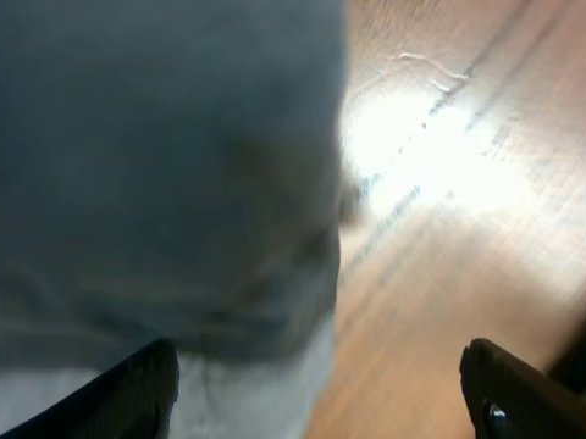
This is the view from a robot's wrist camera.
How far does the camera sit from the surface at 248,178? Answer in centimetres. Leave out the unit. 11.1
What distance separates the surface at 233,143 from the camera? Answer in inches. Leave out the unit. 4.2
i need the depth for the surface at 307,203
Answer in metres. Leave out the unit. 0.117
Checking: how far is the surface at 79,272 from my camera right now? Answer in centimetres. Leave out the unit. 11.2
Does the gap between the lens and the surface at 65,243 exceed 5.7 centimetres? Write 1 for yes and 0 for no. 1
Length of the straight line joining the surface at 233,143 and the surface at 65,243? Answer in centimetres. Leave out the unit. 5.2
